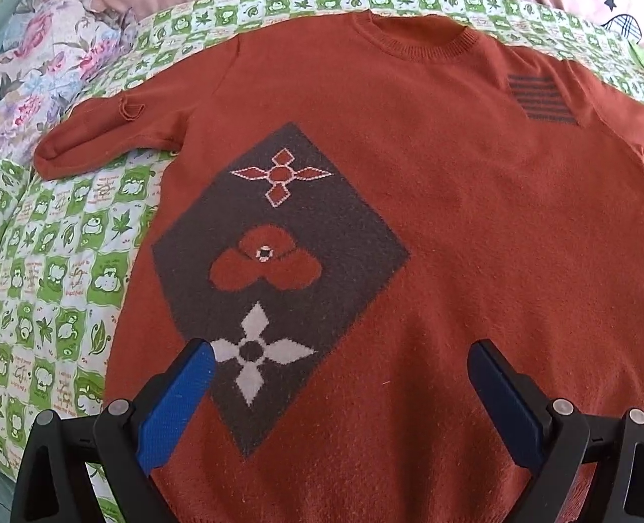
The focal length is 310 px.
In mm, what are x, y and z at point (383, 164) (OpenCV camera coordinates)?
(46, -74, 226)

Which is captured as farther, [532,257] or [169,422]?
[532,257]

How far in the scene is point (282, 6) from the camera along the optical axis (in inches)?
14.21

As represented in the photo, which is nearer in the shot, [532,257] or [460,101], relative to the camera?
[532,257]

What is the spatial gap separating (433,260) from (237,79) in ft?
0.907

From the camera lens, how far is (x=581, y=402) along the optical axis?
123 mm

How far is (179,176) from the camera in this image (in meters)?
0.228

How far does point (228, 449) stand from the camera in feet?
0.458

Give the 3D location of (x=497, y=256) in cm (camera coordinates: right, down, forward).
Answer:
(11.6, -0.3, 18.3)

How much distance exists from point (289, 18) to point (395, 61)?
0.190 metres

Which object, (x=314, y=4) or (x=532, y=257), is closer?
(x=532, y=257)

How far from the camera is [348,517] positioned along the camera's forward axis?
118 mm

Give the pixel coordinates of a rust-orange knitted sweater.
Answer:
[473,227]

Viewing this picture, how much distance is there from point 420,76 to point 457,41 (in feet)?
0.296

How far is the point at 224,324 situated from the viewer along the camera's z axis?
177 mm

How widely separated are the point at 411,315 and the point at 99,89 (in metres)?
0.529

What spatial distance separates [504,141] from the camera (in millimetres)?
237

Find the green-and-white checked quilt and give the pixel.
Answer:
(40,277)

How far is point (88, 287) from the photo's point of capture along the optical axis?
0.200 m
